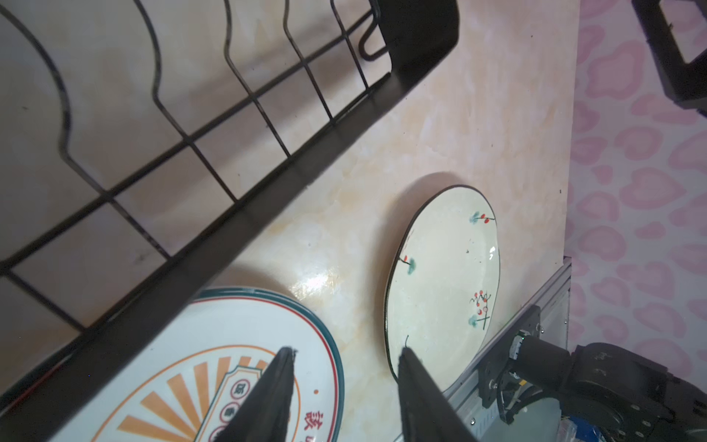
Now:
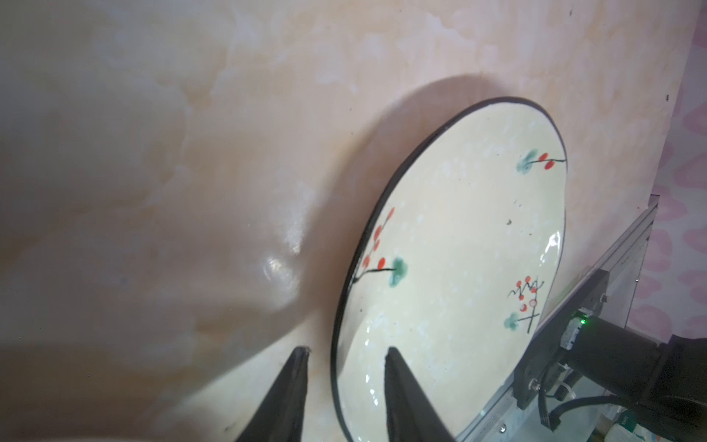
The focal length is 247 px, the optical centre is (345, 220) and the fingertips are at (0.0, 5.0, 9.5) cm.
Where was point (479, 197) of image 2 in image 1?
[451, 234]
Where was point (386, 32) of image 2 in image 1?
[410, 153]
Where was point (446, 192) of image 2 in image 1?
[435, 228]
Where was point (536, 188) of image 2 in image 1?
[481, 233]
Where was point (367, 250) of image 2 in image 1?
[401, 250]
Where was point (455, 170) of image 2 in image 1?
[439, 217]
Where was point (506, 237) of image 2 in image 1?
[466, 261]
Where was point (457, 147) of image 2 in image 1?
[440, 206]
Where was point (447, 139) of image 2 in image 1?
[436, 202]
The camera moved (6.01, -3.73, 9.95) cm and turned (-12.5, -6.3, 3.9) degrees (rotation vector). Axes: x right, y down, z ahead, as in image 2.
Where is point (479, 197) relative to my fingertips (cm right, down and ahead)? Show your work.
Match in image 1: (451, 234)
Lens distortion: small, but non-square pixels can throw off triangulation
Depth ≈ 14.2 cm
Right of the camera = (x − centre x) × depth ÷ focal length = (479 − 345) × 14.2 ÷ 247 = 7.7 cm
Down from the camera = (y − centre y) × depth ÷ focal length = (197 − 220) × 14.2 ÷ 247 = -1.3 cm
Offset = (right, down, depth) − fingertips = (7.7, -1.3, 14.2) − (0.0, 5.0, 9.5) = (7.7, -6.3, 4.7) cm
Between the fingers? no
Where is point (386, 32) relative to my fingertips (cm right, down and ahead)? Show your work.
Match in image 1: (410, 153)
Lens distortion: small
With the camera's turn undone = (410, 153) rotated by (12.5, 6.3, -3.9) degrees = (440, 80)
Disparity in x = 440 − 386 = 54 px
Pixels from centre = 440 − 345 = 95 px
Depth = (focal length × move right − pixels from centre × move ahead) ÷ disparity = (247 × 6.01 − 95 × 9.95) ÷ 54 = (1484.47 − 945.25) ÷ 54 = 539.22 ÷ 54 = 10.0 cm
Right of the camera ≈ 1.6 cm
Down from the camera ≈ -7.2 cm
Offset = (right, down, depth) − fingertips = (1.6, -7.2, 10.0) − (0.0, 5.0, 9.5) = (1.6, -12.2, 0.5) cm
Between the fingers? no
